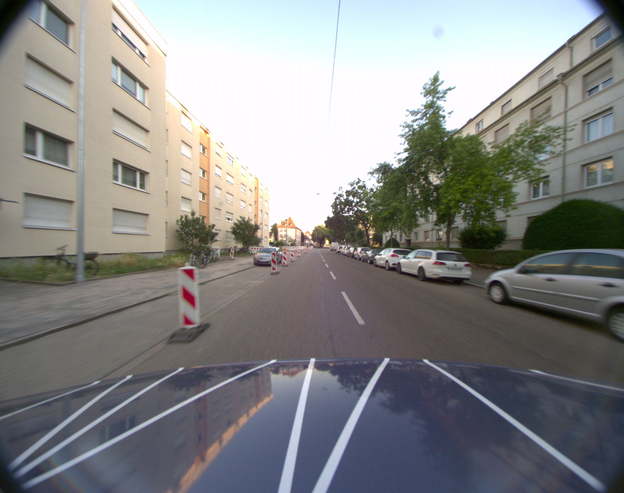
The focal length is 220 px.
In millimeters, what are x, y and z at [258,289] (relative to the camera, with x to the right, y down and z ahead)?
(-2185, 1616, 8744)

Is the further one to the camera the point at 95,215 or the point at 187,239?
the point at 187,239

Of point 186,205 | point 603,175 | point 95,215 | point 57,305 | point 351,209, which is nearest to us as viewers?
point 57,305

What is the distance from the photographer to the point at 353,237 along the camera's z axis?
55801 mm

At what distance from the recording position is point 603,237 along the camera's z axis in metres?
9.65

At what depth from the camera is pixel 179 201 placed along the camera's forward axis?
21190mm

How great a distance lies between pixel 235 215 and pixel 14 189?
25380mm

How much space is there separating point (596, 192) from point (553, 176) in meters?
3.17

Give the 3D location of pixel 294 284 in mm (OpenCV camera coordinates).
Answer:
(-840, 1585, 9727)

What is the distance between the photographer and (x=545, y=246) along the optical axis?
1095 centimetres

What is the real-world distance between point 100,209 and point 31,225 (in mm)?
2797

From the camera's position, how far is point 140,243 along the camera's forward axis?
13.9 metres

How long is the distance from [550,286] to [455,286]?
16.6ft

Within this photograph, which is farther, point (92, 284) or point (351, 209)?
point (351, 209)

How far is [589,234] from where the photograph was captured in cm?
984

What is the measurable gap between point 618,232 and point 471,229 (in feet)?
27.9

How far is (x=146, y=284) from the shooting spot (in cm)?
864

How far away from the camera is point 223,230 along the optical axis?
2989 cm

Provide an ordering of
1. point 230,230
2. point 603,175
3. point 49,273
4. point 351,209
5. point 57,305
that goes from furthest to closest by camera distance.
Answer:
point 351,209 > point 230,230 > point 603,175 > point 49,273 > point 57,305

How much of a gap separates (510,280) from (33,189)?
16.9 m

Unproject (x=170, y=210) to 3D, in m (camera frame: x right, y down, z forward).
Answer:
(-13.01, -3.51, 19.94)

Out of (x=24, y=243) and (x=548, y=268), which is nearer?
(x=548, y=268)

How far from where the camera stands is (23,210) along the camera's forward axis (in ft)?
28.7
